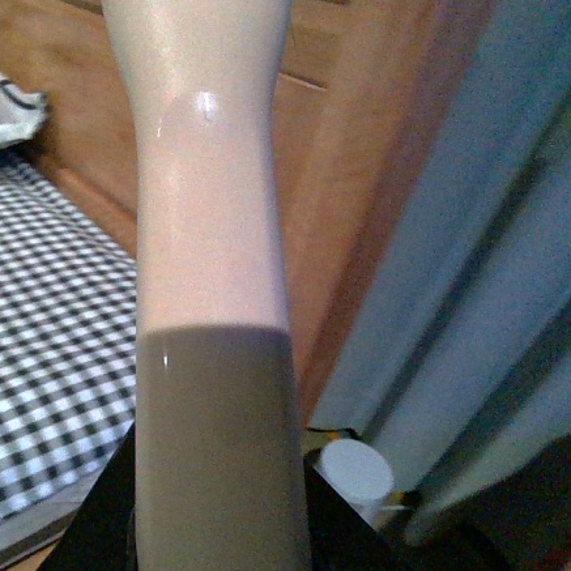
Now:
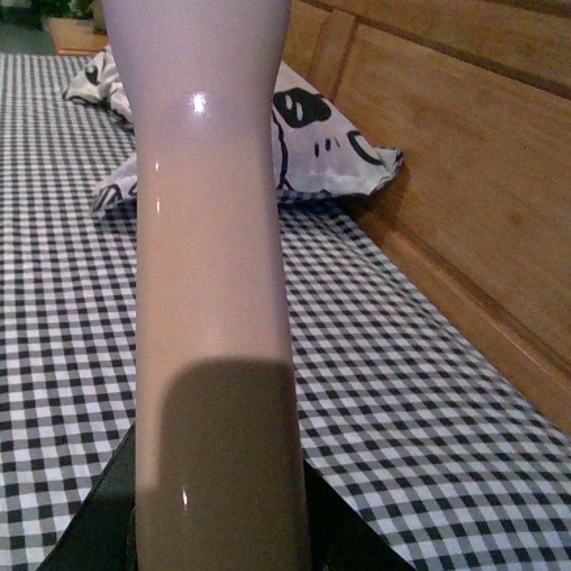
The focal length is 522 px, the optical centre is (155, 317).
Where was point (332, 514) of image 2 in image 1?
on the gripper
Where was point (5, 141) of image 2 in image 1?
hidden
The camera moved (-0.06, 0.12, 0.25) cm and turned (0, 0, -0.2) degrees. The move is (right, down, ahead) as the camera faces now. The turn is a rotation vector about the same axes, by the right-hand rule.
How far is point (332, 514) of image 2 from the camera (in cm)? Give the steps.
Match in image 1: it moves with the camera, so can't triangulate
Estimated depth ~ 8.0 cm
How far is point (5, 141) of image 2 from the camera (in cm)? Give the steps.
Match in image 1: hidden, so can't triangulate
Estimated depth ~ 90.6 cm
